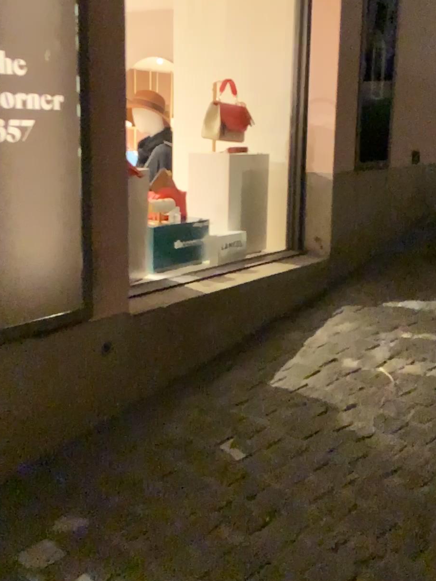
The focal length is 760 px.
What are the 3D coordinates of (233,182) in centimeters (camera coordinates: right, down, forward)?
(7, -53, 368)

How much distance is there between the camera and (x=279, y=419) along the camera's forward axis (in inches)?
98.9

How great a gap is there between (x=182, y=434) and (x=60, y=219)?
78 centimetres

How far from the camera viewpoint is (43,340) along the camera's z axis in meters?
2.31

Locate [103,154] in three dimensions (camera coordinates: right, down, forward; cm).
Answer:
(-36, -43, 238)

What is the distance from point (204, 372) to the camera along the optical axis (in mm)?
2890

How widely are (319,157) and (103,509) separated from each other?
7.06ft

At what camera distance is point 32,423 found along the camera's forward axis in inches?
91.7

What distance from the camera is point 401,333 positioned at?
313 cm

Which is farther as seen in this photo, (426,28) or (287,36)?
(426,28)

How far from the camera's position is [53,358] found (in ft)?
7.73

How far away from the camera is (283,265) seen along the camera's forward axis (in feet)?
11.2

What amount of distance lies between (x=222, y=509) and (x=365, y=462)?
1.52 ft

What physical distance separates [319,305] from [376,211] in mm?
886

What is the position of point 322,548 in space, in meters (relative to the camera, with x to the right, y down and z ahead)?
(0.26, 0.63, 1.88)

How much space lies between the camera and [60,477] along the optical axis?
2.26 meters

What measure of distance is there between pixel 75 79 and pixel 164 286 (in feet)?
3.11

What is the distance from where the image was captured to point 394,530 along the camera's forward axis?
6.33 feet

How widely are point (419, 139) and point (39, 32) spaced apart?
291cm
